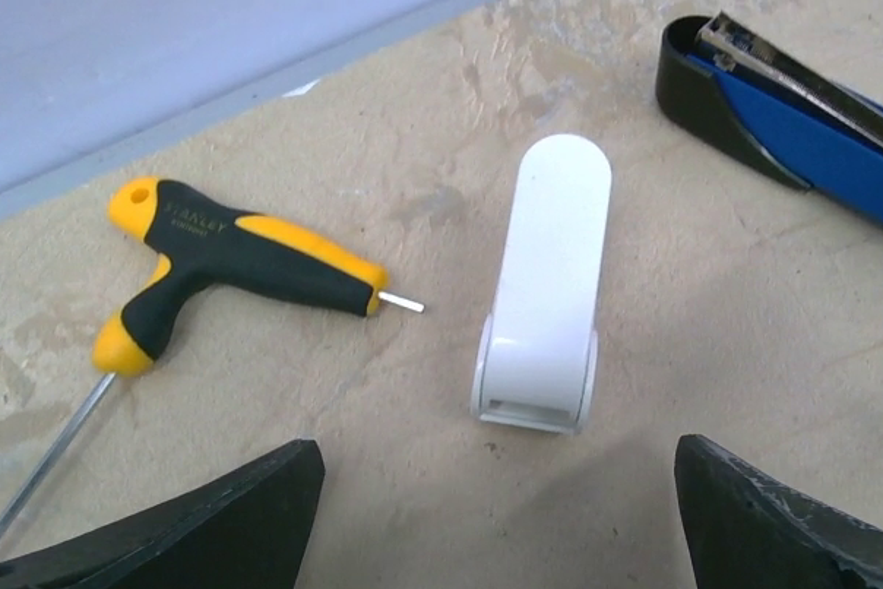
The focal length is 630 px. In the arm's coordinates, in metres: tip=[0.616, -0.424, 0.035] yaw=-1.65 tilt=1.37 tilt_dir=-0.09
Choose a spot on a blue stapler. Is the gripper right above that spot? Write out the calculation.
Blue stapler: at (787, 120)
Where the gripper would land: (498, 464)
Gap right in the picture ≈ 0.083 m
Gap up in the picture ≈ 0.099 m
Picture right, in the arm's axes = (cos(yaw), sin(yaw)) = (cos(-1.65), sin(-1.65)) = (-0.079, -0.997)
Picture up, in the arm's axes = (-sin(yaw), cos(yaw)) = (0.997, -0.079)
Move = gap right * picture right + gap up * picture up = 0.083 * (-0.079, -0.997) + 0.099 * (0.997, -0.079) = (0.092, -0.091) m
Target = tip + move = (0.616, -0.424) + (0.092, -0.091) = (0.708, -0.515) m
Length of the move = sqrt(0.092^2 + (-0.091)^2) = 0.129 m
Lined up (within 0.02 m)? 0.129 >= 0.02, so no
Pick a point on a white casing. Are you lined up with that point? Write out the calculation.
White casing: at (532, 389)
Where the gripper would land: (498, 464)
Gap right in the picture ≈ 0.006 m
Gap up in the picture ≈ 0.008 m
Picture right, in the arm's axes = (cos(yaw), sin(yaw)) = (cos(-1.65), sin(-1.65)) = (-0.079, -0.997)
Picture up, in the arm's axes = (-sin(yaw), cos(yaw)) = (0.997, -0.079)
Move = gap right * picture right + gap up * picture up = 0.006 * (-0.079, -0.997) + 0.008 * (0.997, -0.079) = (0.008, -0.007) m
Target = tip + move = (0.616, -0.424) + (0.008, -0.007) = (0.624, -0.431) m
Length of the move = sqrt(0.008^2 + (-0.007)^2) = 0.011 m
Lined up (within 0.02 m)? 0.011 < 0.02, so yes
